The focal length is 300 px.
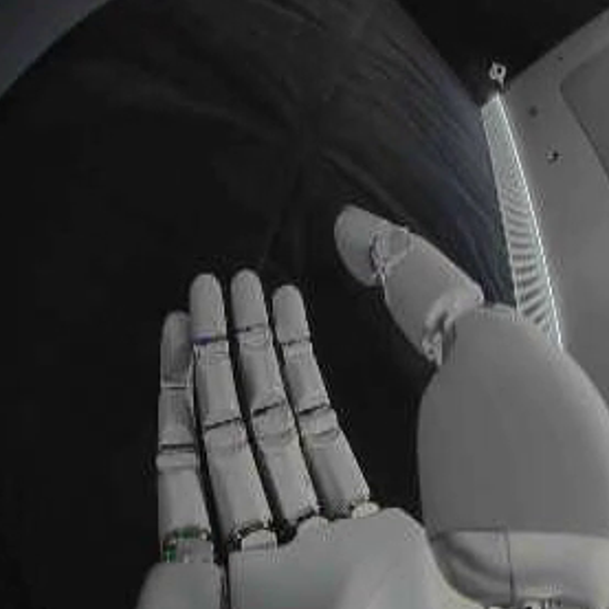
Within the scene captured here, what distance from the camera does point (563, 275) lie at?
4.248 feet

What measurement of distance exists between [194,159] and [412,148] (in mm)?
1009

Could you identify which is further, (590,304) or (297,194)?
(590,304)

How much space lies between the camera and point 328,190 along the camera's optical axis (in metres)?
0.913

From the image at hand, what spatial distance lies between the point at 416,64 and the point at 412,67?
0.307ft

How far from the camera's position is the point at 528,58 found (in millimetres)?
1754

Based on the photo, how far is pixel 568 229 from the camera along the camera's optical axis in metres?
1.309

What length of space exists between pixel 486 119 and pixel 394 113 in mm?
1510

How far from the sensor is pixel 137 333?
0.536 metres

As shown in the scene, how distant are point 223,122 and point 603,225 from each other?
1.895 meters

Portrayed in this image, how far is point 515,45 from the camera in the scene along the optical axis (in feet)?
5.654

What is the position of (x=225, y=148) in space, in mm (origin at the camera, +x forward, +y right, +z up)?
(754, -219, 328)

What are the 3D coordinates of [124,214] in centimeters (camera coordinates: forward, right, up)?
(58.1, -38.9, 15.6)

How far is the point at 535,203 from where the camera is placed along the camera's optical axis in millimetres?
1583

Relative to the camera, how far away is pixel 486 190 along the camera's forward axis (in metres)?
1.689

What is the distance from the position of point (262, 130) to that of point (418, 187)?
0.727m

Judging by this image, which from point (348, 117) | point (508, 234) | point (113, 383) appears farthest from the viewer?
point (508, 234)

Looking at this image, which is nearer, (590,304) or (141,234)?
(141,234)

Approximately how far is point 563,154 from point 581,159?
0.149m

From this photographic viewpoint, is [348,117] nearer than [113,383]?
No

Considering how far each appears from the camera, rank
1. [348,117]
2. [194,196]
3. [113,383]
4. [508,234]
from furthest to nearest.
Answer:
[508,234] → [348,117] → [194,196] → [113,383]

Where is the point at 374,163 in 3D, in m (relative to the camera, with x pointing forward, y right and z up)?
(1.085, 0.255, 0.441)

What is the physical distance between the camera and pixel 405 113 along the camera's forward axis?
134.1cm
